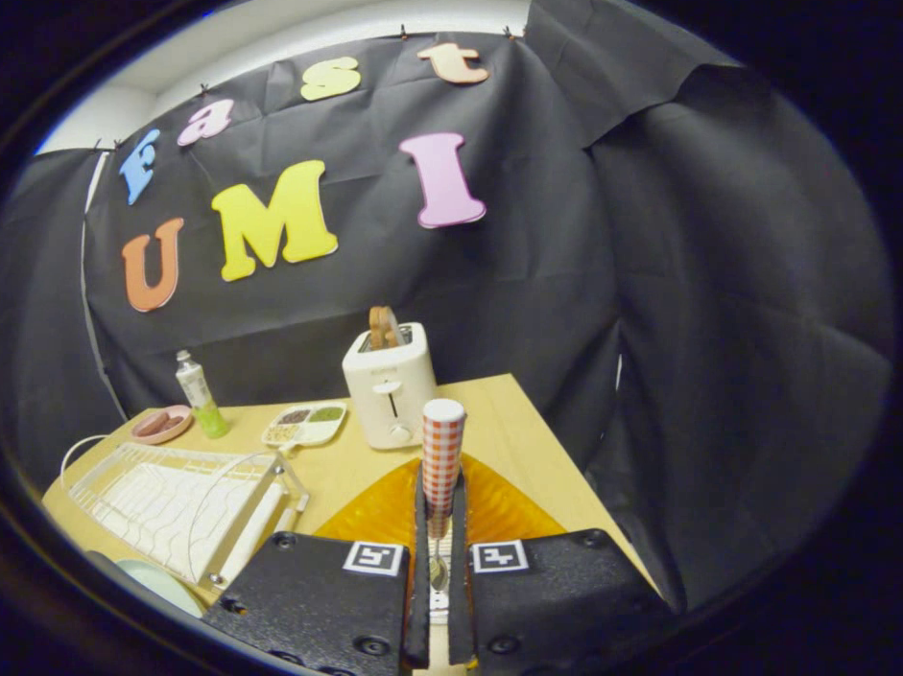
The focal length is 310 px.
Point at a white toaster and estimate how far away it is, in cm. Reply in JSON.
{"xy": [392, 384], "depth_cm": 41.4}
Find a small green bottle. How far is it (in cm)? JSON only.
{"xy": [191, 380], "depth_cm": 47.2}
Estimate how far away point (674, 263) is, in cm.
50.2
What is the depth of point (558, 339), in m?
0.818
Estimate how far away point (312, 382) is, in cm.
77.0
